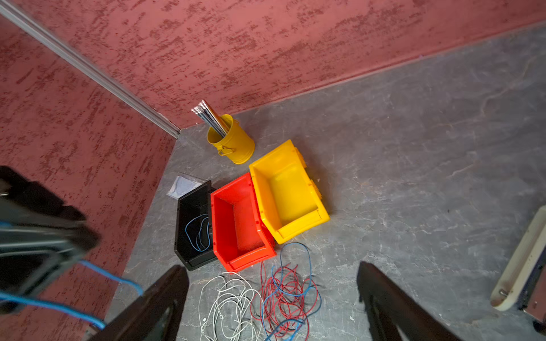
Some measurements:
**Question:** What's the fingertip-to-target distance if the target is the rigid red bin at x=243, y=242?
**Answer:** The rigid red bin at x=243, y=242 is 16.0 in away.

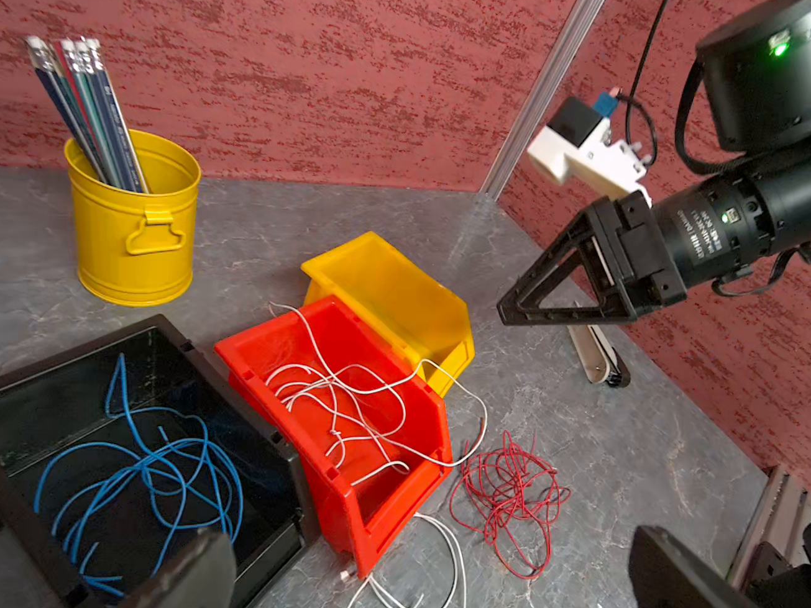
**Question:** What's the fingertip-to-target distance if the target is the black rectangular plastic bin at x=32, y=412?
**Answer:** The black rectangular plastic bin at x=32, y=412 is 11.2 in away.

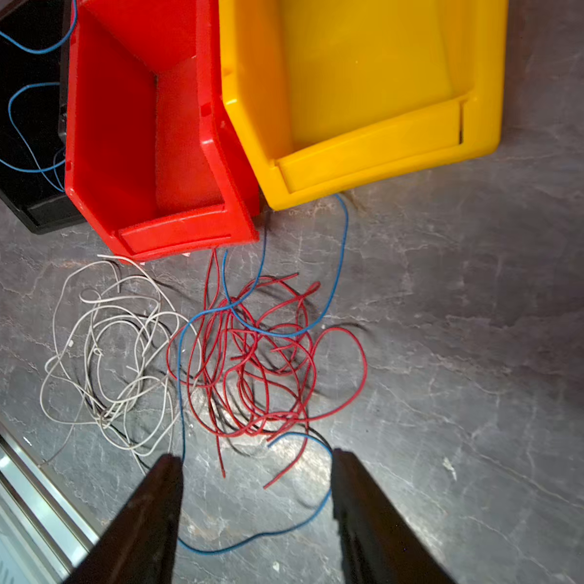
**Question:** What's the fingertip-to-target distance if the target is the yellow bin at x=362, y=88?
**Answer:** The yellow bin at x=362, y=88 is 8.7 in away.

